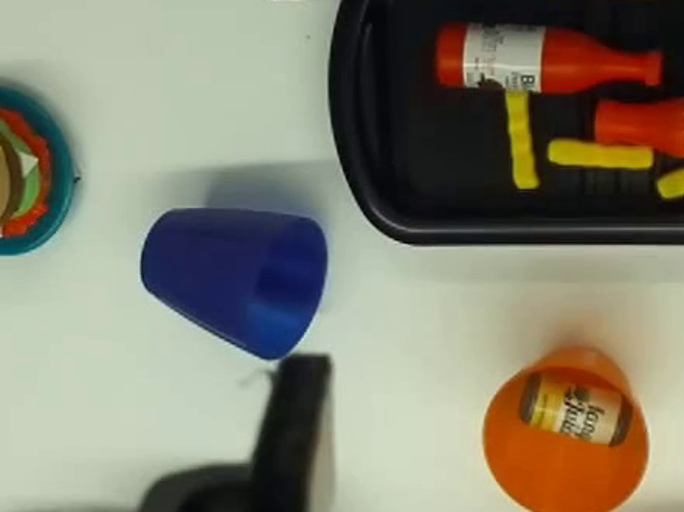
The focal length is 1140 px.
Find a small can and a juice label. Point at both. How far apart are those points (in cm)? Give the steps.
Small can: at (577, 410), depth ~ 55.1 cm
Juice label: at (503, 45), depth ~ 55.7 cm
Difference across the image ~ 18.1 cm
Depth difference = 55.7 - 55.1 = 0.6 cm
Distance = sqrt(difference across the image**2 + depth difference**2) = sqrt(18.1**2 + 0.6**2) = 18.1 cm
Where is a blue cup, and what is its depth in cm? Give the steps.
Pixel: (233, 262)
Edge pixels: (155, 223), (317, 305)
Apparent size = sqrt((317 - 155)**2 + (305 - 223)**2) = 182 px
Real size ~ 9.9 cm
Depth = focal length * real size / apparent size = 1140 * 9.9 / 182 = 62.0 cm
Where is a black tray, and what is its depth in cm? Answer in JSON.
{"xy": [419, 131], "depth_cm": 60.4}
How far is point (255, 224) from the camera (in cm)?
58.6
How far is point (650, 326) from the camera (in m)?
0.598
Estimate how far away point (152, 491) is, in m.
0.690
